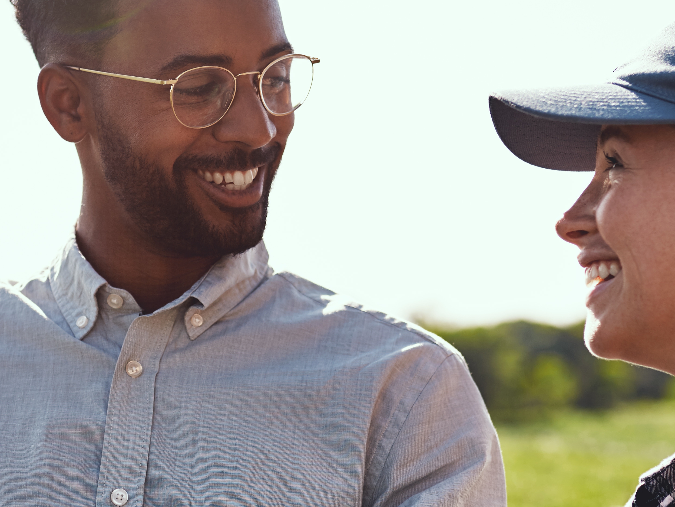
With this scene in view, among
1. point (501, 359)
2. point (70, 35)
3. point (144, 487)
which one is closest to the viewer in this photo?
point (144, 487)

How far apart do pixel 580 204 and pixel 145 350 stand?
2.65ft

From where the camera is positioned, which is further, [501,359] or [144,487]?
[501,359]

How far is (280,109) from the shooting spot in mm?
2206

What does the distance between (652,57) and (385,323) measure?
627 millimetres

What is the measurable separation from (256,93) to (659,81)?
696 mm

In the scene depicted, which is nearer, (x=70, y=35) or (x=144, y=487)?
(x=144, y=487)

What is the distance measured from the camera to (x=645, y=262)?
191 cm

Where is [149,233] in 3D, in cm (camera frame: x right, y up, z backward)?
(-35, 4, -214)

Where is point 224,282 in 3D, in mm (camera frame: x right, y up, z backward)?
(-210, -54, -2102)

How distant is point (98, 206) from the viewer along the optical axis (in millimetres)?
2290

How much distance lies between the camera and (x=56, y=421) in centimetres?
197

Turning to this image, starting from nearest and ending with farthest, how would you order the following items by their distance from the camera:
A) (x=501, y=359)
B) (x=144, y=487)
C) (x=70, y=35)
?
(x=144, y=487), (x=70, y=35), (x=501, y=359)

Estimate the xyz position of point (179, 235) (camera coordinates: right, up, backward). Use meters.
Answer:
(-0.30, 0.03, -2.12)

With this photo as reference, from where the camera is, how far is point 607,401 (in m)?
66.3

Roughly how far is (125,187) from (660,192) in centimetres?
95

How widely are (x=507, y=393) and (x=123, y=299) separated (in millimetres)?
58812

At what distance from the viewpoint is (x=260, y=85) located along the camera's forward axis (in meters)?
2.15

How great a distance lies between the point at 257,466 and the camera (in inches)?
75.5

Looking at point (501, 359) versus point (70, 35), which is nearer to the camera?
point (70, 35)

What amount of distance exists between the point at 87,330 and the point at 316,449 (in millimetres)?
491

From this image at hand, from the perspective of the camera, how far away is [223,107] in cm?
213

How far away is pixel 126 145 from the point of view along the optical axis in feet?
7.12
